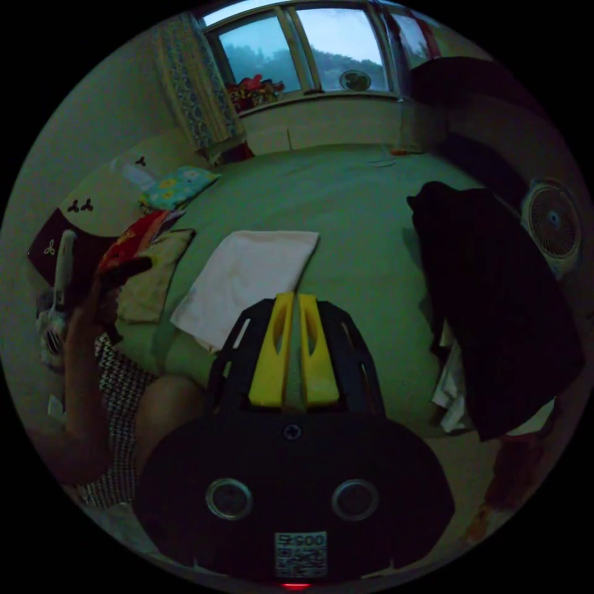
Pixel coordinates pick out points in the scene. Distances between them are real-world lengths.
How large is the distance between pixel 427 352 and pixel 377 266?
24.2 centimetres

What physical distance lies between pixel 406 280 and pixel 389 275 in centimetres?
4.4

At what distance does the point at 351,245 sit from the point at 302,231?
0.585 feet

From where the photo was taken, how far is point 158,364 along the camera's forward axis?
0.46 metres

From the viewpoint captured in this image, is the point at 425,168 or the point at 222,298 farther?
the point at 425,168

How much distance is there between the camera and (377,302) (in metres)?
0.38

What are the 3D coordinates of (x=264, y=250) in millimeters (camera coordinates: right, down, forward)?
(-108, -170, 546)

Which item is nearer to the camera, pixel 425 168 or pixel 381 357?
pixel 381 357

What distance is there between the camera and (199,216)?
3.072 ft

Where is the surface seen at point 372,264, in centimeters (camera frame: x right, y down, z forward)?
(19.5, -10.1, 43.1)

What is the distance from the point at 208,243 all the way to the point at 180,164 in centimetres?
177.6

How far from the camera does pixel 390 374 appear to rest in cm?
29.9

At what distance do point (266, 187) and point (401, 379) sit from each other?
1.10 metres

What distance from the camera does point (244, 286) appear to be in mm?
483

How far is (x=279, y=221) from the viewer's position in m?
0.63

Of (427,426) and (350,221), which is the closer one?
(427,426)

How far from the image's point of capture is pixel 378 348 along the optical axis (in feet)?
1.07

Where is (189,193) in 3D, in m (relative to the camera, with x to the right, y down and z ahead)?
(-0.961, -0.969, 1.199)

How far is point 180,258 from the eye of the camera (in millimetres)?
682

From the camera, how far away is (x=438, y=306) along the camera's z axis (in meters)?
0.32

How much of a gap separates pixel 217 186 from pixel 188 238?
3.001ft

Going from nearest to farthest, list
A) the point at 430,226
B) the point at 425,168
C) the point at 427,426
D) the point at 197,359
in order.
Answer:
the point at 427,426, the point at 430,226, the point at 197,359, the point at 425,168

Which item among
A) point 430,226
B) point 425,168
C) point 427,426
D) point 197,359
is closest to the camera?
point 427,426
